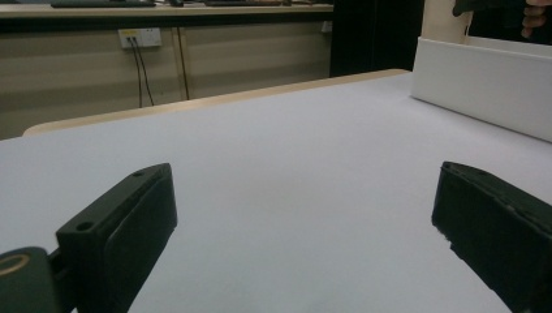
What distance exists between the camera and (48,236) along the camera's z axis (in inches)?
8.13

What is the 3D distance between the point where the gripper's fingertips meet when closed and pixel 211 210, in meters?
0.141

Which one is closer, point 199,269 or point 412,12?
point 199,269

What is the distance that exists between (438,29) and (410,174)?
314mm

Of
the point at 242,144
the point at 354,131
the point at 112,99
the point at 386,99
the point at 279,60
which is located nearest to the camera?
the point at 242,144

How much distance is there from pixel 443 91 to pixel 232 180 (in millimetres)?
356

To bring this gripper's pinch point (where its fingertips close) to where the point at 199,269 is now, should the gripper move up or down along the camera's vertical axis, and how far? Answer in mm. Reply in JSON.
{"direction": "down", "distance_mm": 67}

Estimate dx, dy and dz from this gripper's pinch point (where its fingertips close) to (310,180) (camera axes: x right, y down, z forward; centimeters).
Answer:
(2.4, 1.6, 16.1)

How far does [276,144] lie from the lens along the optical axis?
33.3cm

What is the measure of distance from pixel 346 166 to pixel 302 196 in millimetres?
71

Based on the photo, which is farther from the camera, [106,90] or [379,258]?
[106,90]

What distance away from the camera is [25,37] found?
3.488 feet

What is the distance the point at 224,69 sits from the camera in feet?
5.109

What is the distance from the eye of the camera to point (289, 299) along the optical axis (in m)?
0.170

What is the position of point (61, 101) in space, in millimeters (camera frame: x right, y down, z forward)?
(-929, -241, 1214)

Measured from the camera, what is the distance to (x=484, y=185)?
72mm

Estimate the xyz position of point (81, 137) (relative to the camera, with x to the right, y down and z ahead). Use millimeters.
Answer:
(-231, -23, 333)

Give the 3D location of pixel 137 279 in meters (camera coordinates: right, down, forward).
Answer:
(-0.035, 0.031, 0.071)

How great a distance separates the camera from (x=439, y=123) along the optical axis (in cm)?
39.6

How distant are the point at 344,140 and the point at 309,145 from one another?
47 millimetres

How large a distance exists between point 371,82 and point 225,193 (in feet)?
1.351

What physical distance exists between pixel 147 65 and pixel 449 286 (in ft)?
4.774

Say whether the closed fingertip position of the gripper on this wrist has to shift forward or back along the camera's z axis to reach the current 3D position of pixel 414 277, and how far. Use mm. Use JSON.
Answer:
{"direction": "forward", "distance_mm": 71}

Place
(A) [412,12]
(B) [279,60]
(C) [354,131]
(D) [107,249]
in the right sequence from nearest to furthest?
(D) [107,249] < (C) [354,131] < (A) [412,12] < (B) [279,60]

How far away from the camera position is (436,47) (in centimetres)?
41.3

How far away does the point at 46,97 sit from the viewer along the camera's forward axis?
1.180 meters

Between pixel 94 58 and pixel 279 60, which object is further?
pixel 279 60
